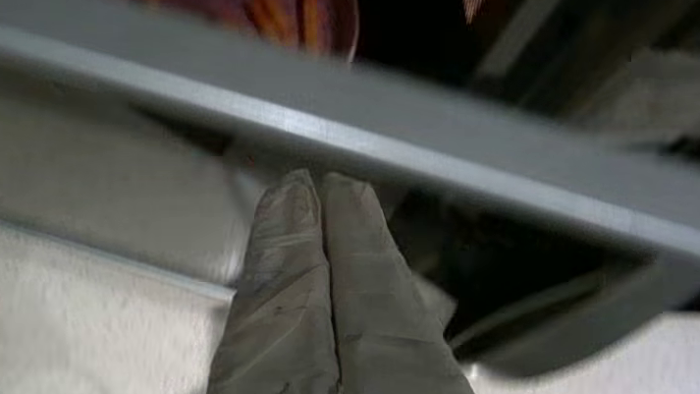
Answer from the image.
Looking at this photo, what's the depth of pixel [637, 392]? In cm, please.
50.5
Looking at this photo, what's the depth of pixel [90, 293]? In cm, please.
42.0
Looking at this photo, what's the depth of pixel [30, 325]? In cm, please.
40.8
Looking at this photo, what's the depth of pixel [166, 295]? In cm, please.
43.0
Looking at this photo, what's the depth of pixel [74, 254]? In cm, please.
41.8
